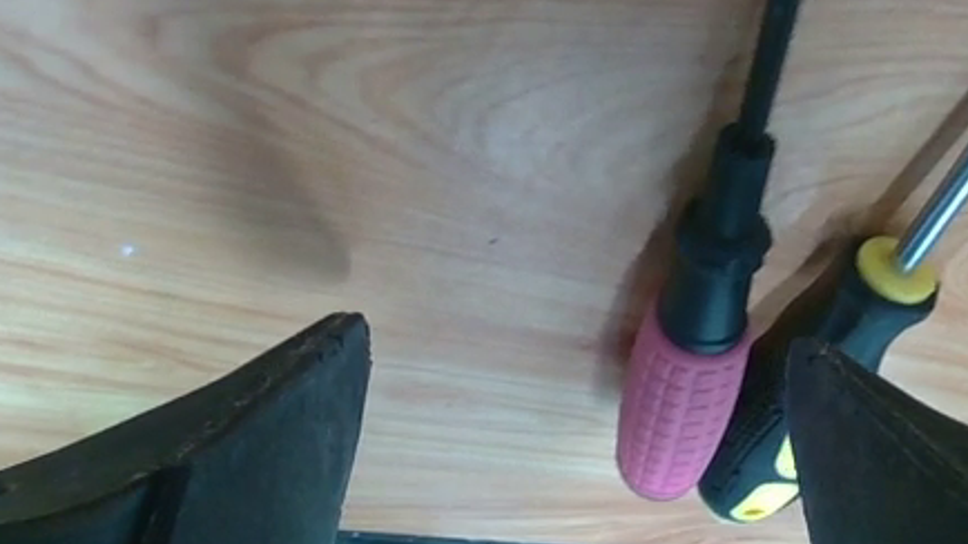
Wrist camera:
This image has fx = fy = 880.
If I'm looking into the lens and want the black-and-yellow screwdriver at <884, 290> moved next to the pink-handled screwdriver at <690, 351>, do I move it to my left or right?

right

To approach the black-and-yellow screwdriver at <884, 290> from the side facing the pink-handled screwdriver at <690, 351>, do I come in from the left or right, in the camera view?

left

